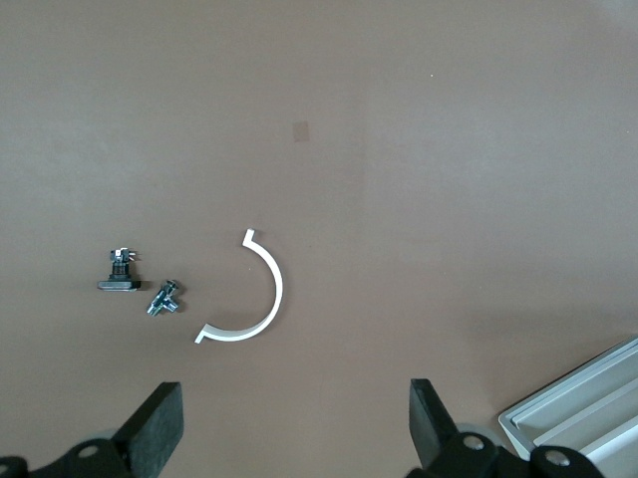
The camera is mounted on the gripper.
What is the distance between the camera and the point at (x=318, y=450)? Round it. Its depth is about 64 centimetres.
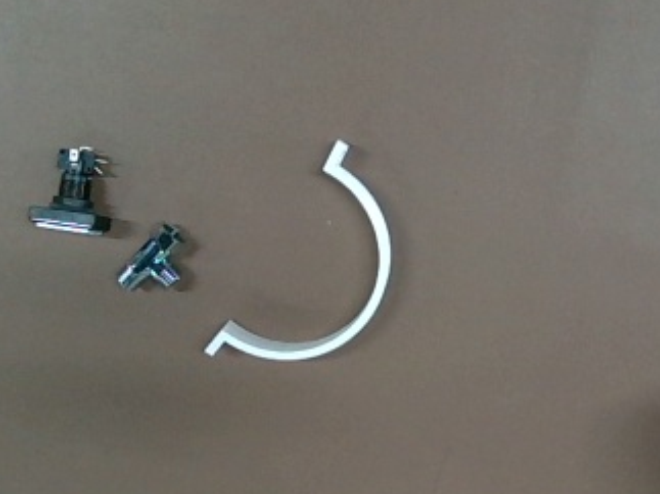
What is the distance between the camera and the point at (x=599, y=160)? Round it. Its depth is about 59 centimetres.
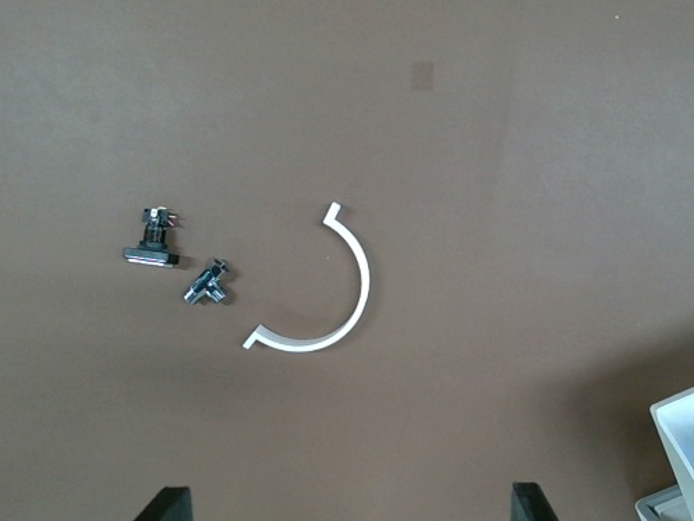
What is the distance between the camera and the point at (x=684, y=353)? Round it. Its depth is about 59 centimetres.
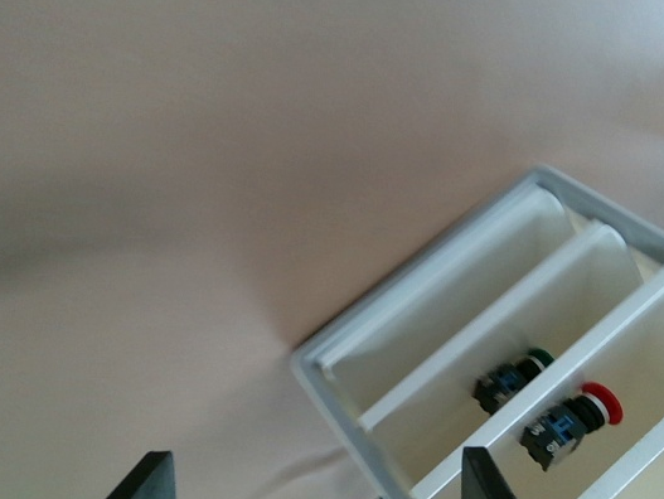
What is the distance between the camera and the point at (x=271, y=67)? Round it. Its depth is about 25 centimetres.
